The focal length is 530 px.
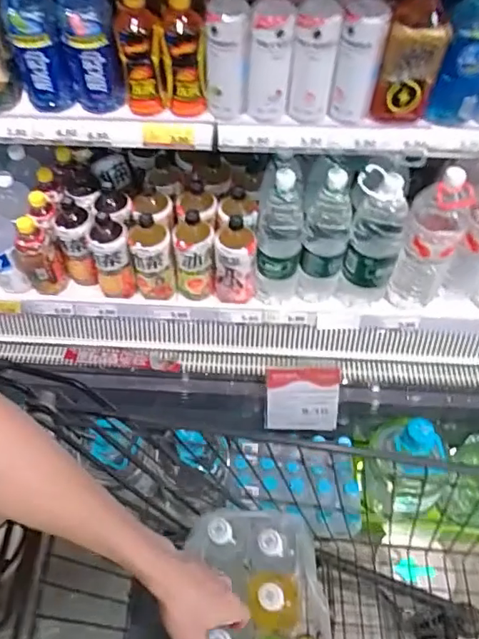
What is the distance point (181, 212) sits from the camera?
1060mm

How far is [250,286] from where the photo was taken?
3.687 feet

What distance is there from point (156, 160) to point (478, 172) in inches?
26.04

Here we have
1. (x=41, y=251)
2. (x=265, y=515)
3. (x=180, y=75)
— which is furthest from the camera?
(x=41, y=251)

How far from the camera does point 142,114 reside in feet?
2.962

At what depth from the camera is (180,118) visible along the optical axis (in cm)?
90.8

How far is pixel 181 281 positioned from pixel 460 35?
0.647 meters

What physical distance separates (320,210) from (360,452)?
1.640 ft

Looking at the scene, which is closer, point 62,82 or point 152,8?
point 152,8

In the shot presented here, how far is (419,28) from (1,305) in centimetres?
95.8

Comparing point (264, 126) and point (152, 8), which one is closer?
point (152, 8)

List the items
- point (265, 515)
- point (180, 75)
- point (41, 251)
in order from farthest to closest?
point (41, 251), point (180, 75), point (265, 515)

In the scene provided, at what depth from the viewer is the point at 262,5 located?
753mm

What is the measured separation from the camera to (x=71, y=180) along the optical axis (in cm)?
110.6

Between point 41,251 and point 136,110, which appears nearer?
point 136,110

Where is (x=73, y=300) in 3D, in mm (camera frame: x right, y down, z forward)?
(-359, -41, 1135)

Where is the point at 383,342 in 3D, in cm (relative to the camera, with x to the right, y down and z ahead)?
(31.1, 4.9, 117.1)

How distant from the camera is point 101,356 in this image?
3.503ft

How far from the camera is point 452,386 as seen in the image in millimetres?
1131

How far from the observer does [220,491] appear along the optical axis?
746mm

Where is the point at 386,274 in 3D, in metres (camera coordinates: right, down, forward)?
(0.288, -0.088, 1.058)

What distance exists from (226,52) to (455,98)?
1.220 feet

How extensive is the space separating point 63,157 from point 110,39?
39.0 cm
